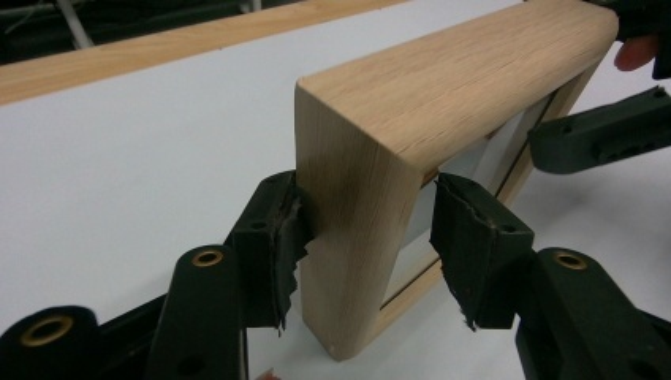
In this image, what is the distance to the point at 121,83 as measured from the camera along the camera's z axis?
0.266 m

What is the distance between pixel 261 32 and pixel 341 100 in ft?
1.166

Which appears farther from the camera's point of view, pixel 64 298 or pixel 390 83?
pixel 64 298

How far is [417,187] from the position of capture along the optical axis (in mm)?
74

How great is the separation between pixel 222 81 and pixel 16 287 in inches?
7.42

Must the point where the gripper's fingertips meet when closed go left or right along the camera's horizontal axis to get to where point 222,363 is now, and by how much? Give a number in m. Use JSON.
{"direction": "left", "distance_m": 0.024}

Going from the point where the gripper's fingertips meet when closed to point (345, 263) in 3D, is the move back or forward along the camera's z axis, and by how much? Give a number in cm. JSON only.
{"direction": "back", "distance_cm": 2.0}

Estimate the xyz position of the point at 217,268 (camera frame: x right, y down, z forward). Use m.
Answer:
(-0.021, 0.014, 0.062)

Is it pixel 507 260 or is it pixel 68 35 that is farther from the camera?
pixel 68 35

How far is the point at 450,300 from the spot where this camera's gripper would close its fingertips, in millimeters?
90

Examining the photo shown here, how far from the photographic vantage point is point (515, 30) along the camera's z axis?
107mm

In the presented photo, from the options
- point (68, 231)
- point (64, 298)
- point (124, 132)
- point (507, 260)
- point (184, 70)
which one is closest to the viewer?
point (507, 260)

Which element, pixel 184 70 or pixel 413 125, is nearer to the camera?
pixel 413 125

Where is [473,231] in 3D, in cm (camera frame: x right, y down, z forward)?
(2.8, 0.9, 7.0)

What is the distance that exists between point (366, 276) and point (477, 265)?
1.30 inches

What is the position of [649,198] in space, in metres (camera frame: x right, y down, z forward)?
(0.217, 0.006, 0.236)

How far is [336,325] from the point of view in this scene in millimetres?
123

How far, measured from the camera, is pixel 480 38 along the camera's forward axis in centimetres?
10.1

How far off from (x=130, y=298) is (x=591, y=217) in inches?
10.58

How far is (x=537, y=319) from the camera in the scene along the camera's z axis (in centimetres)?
6.0

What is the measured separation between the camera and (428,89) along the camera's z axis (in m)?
0.079

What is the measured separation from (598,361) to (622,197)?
253 mm

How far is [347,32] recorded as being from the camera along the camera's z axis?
0.358 meters

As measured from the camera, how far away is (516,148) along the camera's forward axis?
0.142m

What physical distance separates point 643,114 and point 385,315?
4.58 inches

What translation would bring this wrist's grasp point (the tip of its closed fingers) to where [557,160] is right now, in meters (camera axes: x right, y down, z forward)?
(0.072, -0.018, 0.012)

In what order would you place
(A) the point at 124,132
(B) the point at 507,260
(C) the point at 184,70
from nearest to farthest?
(B) the point at 507,260 → (A) the point at 124,132 → (C) the point at 184,70
